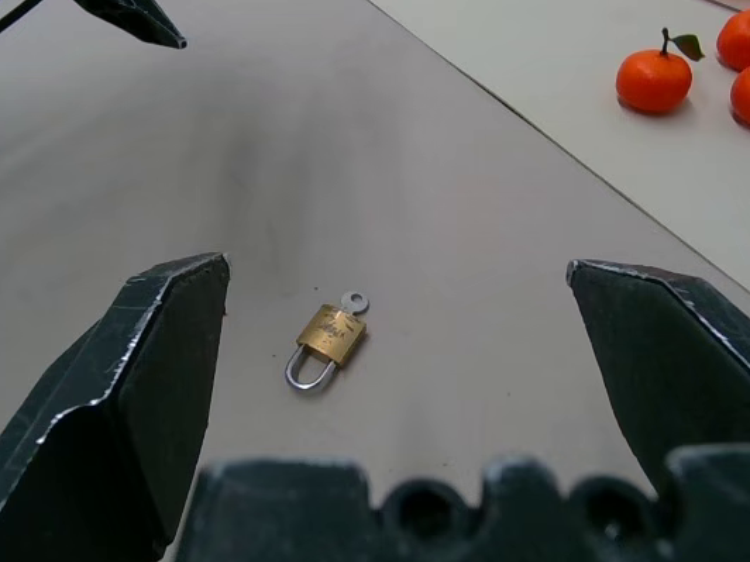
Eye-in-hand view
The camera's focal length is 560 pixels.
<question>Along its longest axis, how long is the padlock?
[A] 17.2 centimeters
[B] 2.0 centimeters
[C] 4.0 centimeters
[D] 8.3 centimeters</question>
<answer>C</answer>
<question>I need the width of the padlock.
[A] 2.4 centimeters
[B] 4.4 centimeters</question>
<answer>A</answer>
